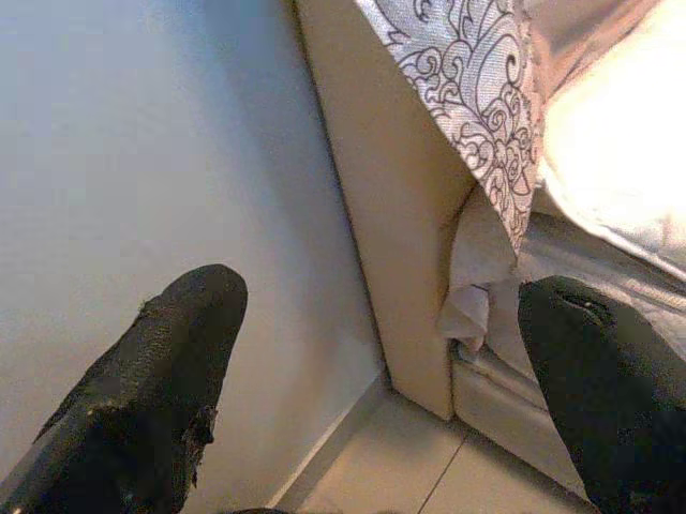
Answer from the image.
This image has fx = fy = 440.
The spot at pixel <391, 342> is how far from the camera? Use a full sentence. Seen from the camera, the spot at pixel <391, 342> lies at a depth of 28.9 inches.
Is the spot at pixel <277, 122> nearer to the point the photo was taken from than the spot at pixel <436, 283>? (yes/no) yes
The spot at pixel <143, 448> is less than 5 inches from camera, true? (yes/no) yes
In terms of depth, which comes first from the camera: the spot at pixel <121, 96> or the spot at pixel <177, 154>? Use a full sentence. Weighing the spot at pixel <121, 96> against the spot at pixel <177, 154> for camera distance, the nearer is the spot at pixel <121, 96>.
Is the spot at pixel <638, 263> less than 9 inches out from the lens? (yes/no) no
